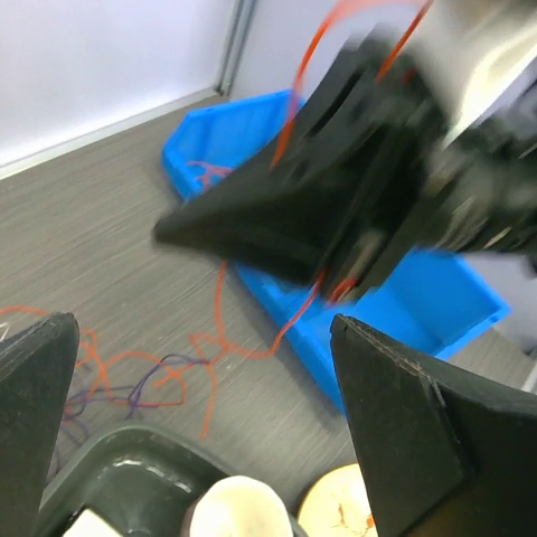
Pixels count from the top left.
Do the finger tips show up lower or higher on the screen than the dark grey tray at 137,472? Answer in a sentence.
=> The finger tips are higher in the image.
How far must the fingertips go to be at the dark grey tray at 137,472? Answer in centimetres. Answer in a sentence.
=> The dark grey tray at 137,472 sits 36 cm from the gripper's fingertips.
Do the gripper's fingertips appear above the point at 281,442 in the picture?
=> Yes.
